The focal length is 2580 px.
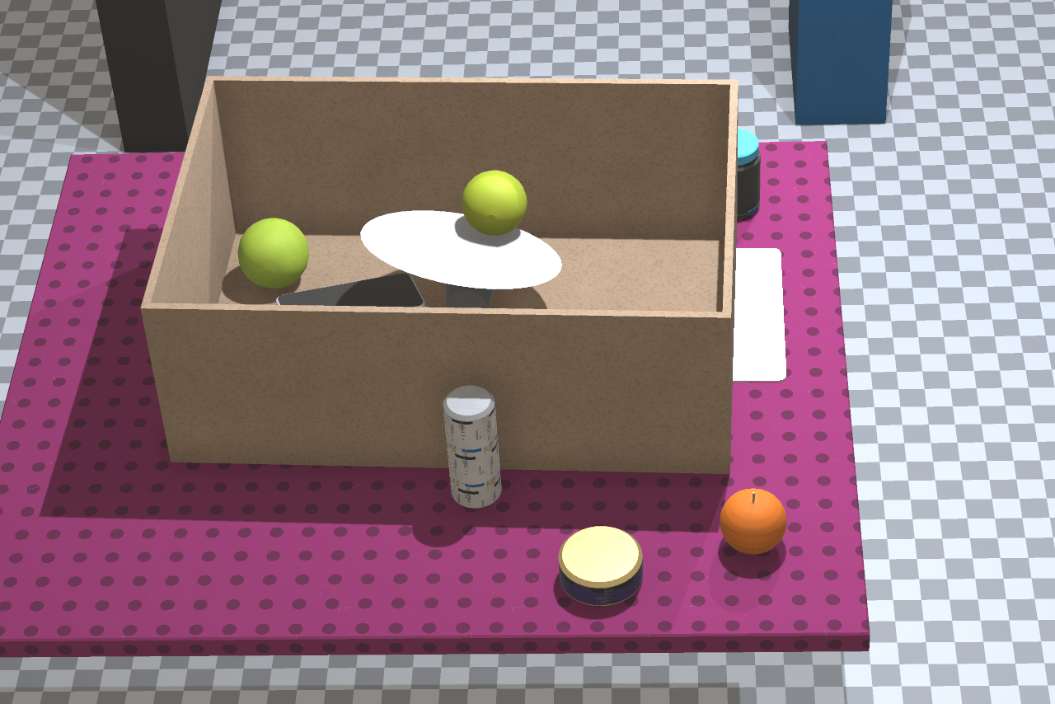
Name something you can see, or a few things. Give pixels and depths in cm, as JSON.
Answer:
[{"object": "can", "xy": [600, 565], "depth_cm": 258.1}]

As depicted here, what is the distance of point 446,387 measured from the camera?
8.745 ft

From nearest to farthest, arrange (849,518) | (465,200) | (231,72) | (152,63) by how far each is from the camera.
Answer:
(849,518), (465,200), (152,63), (231,72)

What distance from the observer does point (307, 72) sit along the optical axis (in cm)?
439.1

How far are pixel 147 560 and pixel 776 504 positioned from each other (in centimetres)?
65.0

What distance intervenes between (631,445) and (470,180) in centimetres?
44.4

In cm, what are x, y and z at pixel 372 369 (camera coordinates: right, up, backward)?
(-16.0, -1.8, -265.6)

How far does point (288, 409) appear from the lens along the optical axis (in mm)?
2704

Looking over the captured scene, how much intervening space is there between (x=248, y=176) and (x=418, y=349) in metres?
0.472

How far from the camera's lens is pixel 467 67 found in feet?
14.367

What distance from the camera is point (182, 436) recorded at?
2.744 meters

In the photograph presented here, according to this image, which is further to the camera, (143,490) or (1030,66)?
(1030,66)

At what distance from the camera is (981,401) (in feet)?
12.179

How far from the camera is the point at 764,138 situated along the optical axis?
13.755 ft

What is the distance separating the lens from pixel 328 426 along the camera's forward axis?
271.7cm

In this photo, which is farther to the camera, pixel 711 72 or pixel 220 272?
pixel 711 72

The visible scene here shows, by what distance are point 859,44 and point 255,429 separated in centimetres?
169.6

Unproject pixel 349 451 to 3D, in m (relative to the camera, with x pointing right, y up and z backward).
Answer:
(-0.190, -0.106, -2.739)
